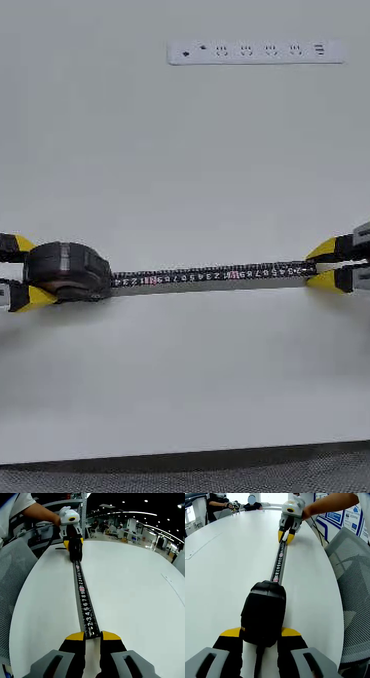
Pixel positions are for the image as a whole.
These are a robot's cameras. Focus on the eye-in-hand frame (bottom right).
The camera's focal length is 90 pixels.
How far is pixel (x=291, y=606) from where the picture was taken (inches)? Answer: Maybe 7.0 in.
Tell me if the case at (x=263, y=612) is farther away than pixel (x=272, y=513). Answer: No
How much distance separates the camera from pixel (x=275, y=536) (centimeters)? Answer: 38.6 cm from the camera.
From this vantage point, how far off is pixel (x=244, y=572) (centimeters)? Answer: It's about 22.3 cm away.
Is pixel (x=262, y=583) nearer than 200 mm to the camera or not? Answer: Yes
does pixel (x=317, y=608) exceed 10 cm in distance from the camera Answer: Yes
